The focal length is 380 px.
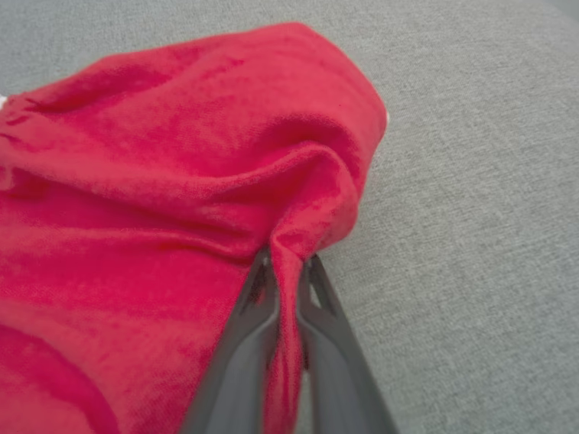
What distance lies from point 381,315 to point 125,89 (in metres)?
0.10

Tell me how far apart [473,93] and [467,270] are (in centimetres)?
9.5

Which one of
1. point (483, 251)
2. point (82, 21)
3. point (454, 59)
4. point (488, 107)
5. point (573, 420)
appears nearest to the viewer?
point (573, 420)

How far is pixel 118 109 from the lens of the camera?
4.23 inches

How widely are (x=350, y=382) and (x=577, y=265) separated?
110 millimetres

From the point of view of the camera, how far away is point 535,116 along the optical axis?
6.75 inches

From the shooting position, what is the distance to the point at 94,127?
0.11m

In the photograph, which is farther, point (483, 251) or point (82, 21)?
point (82, 21)

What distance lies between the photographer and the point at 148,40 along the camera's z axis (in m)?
0.21

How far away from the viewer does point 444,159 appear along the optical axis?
0.16 metres

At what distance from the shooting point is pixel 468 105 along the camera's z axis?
0.18m

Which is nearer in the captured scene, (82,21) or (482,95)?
(482,95)

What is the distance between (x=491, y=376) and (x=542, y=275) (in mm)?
40

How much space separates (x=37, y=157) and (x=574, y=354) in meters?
0.17

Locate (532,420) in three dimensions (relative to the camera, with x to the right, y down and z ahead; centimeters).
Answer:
(6.9, 5.8, 10.6)

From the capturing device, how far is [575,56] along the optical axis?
0.20 metres

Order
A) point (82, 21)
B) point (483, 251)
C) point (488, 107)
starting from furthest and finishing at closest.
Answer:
1. point (82, 21)
2. point (488, 107)
3. point (483, 251)

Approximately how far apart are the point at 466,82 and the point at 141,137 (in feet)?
0.51

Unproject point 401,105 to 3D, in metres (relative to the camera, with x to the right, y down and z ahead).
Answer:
(0.051, -0.051, 0.176)

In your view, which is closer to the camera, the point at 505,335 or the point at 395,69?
the point at 505,335

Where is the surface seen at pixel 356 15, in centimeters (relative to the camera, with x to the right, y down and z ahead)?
(3.9, -11.8, 22.5)

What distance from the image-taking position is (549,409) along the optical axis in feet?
0.35

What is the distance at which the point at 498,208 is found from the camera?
0.466 feet
